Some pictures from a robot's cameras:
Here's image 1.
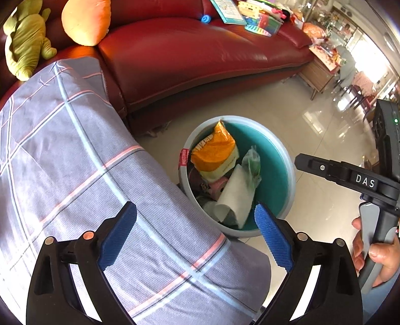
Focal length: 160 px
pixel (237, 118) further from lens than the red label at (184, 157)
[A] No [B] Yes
B
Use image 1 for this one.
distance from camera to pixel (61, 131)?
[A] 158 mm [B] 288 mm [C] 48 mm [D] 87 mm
A
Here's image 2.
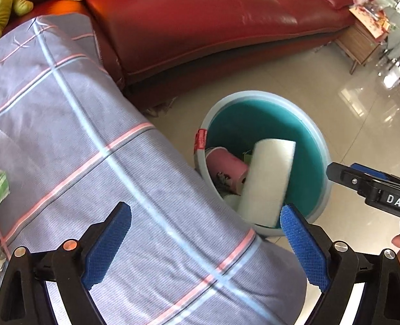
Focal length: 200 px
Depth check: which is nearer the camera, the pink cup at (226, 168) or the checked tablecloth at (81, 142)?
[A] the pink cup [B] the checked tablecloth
B
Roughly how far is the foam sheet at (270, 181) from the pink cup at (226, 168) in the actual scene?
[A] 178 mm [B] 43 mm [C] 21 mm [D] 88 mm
D
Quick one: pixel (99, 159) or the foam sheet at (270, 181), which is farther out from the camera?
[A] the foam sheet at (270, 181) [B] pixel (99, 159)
A
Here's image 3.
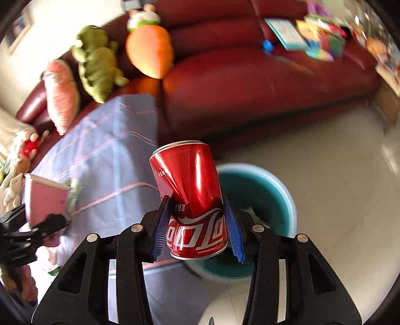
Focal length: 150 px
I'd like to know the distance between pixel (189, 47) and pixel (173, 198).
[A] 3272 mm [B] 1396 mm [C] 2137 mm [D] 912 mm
D
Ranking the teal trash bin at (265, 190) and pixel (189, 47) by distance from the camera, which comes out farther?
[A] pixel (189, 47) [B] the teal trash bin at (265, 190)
A
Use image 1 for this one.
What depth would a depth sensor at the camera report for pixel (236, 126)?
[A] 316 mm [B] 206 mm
A
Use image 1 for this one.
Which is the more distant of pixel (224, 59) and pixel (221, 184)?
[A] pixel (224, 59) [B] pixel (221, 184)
A
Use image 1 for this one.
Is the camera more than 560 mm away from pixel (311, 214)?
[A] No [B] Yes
B
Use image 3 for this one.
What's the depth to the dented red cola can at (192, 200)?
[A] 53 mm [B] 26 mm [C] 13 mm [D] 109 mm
D
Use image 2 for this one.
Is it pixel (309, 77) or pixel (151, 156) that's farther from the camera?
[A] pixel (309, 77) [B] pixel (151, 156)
A
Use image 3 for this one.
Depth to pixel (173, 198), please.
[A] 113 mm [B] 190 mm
A
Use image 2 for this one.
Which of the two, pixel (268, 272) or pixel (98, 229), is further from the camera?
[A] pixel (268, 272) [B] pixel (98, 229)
A
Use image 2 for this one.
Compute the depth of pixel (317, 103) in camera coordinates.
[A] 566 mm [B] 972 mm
B
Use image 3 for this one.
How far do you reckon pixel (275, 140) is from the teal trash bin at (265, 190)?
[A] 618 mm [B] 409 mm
A
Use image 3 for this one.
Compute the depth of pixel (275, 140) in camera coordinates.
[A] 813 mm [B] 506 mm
A
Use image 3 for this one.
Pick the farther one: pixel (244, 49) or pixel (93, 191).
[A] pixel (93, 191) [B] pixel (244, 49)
B
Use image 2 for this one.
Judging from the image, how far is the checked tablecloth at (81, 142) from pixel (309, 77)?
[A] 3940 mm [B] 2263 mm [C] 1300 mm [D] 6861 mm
C
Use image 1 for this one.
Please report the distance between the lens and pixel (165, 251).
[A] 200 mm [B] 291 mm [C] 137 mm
C
